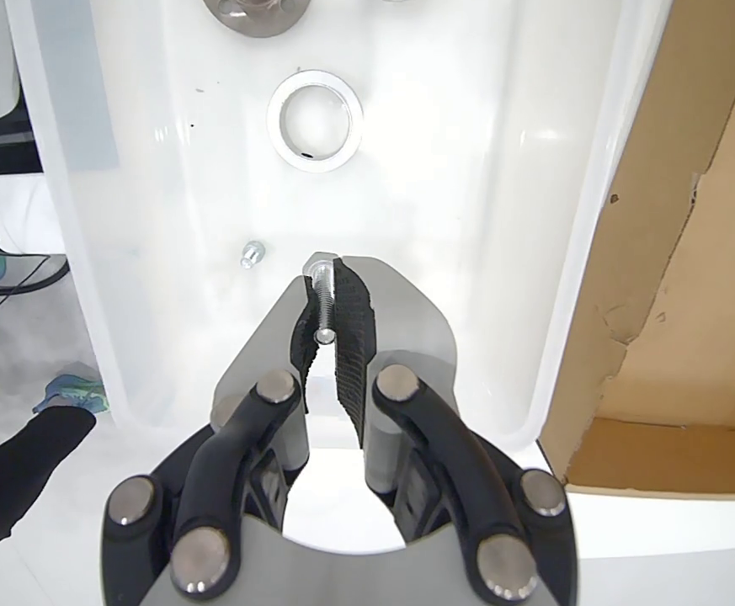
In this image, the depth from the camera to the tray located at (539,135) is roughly 21.7 cm.
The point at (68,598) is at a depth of 173.5 cm.
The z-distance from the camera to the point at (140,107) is 20.8 cm.
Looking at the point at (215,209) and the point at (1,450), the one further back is the point at (1,450).
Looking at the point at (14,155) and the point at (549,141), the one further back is the point at (14,155).
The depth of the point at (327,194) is 23.3 cm.
